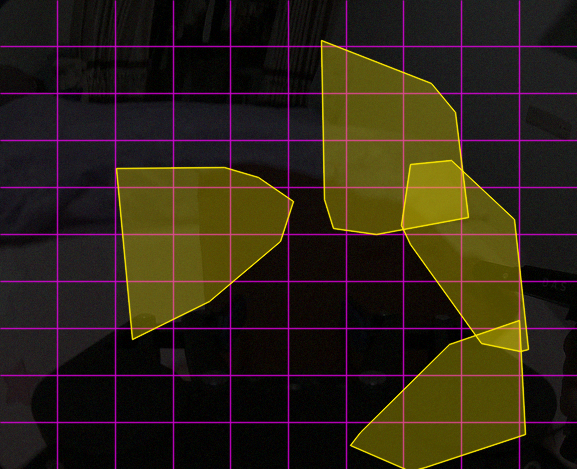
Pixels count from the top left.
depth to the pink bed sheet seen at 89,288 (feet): 0.8
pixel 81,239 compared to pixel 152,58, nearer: pixel 81,239
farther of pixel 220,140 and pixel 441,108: pixel 441,108
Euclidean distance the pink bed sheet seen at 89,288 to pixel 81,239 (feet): 0.4
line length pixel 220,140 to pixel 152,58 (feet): 9.5
